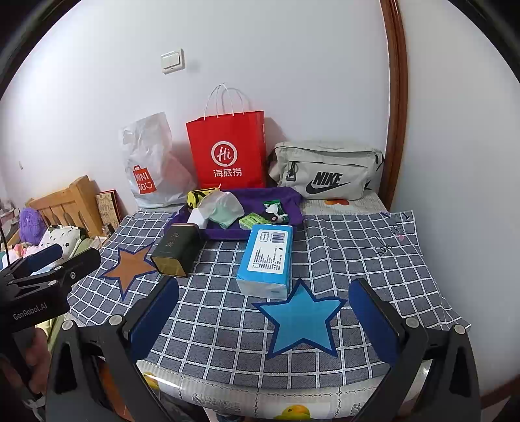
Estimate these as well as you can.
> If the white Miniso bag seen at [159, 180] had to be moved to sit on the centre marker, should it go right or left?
right
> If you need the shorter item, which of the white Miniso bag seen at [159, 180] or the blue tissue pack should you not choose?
the white Miniso bag
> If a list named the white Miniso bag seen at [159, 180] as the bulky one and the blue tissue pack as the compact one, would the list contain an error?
no
